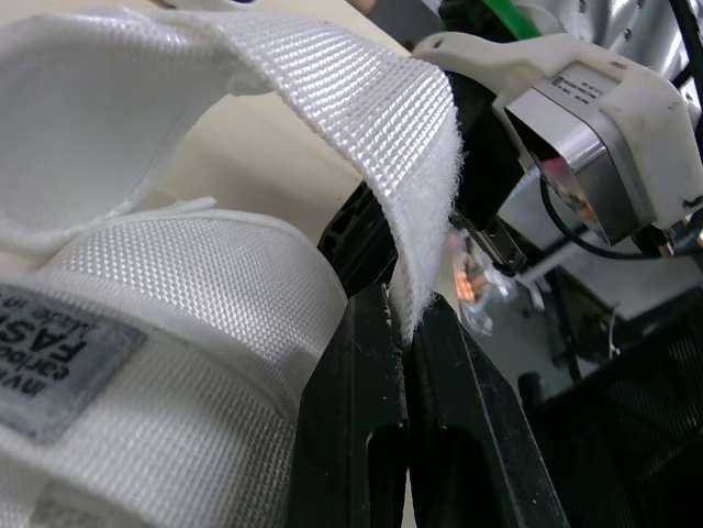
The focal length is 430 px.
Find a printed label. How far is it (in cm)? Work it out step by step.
Position in the image: (62, 351)
Endpoints: (28, 435), (73, 307)
Size in the image = sqrt((73 - 28)^2 + (435 - 307)^2) = 136 px
True size: about 2.1 cm
Distance from the camera = focal length * true size / size in the image = 430 * 2.1 / 136 = 6.6 cm
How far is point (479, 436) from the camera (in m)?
0.056
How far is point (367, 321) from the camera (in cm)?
7.1
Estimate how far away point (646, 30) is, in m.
0.165
